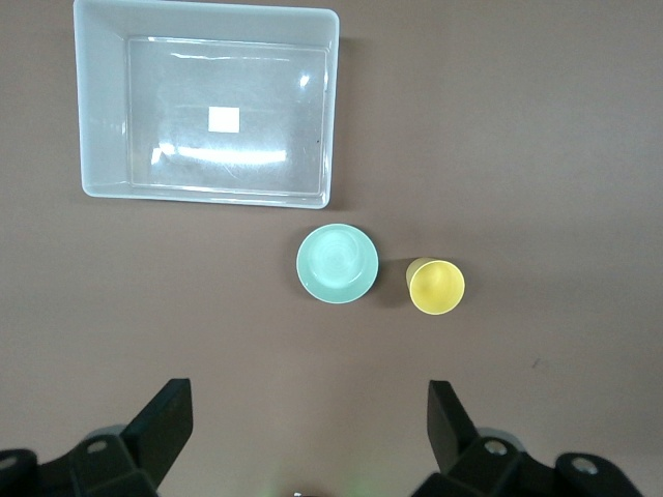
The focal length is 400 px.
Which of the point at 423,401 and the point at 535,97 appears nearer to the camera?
the point at 535,97

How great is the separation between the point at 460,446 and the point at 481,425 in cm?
65.5

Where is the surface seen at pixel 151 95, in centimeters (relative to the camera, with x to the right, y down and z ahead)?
(-26.9, -23.1, 58.7)

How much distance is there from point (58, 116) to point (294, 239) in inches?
15.52

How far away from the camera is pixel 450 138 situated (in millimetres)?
602

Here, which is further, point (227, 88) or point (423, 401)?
point (423, 401)

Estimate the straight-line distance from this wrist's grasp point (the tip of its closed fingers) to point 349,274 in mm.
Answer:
472

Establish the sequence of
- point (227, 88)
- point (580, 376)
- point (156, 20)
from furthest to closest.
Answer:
point (580, 376) → point (227, 88) → point (156, 20)

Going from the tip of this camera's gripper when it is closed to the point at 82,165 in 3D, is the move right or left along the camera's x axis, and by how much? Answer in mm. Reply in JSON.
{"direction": "left", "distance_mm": 311}

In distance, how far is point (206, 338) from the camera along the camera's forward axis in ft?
2.137

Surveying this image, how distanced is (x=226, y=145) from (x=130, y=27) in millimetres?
197

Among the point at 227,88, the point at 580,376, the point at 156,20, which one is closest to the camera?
the point at 156,20

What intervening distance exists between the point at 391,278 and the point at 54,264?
0.532 metres

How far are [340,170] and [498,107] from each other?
25.4 centimetres

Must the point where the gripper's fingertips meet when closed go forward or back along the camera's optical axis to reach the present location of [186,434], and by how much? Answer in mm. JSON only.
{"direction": "back", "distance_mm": 18}

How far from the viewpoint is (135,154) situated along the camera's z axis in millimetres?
601

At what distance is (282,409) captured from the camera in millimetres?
675

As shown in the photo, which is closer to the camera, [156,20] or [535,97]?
[156,20]

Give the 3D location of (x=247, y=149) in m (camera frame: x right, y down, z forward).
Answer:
(-0.132, -0.155, 0.602)

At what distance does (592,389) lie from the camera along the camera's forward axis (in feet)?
2.211

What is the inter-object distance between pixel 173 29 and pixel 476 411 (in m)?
0.751

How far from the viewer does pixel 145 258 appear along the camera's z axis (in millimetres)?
628

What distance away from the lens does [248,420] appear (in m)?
0.678

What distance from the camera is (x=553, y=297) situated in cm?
64.6

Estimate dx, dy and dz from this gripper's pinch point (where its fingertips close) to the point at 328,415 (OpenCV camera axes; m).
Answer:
(0.000, 0.213, 0.513)

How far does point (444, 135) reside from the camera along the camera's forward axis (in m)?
0.601

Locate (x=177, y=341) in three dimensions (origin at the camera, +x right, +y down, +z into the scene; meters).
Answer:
(-0.256, 0.144, 0.652)
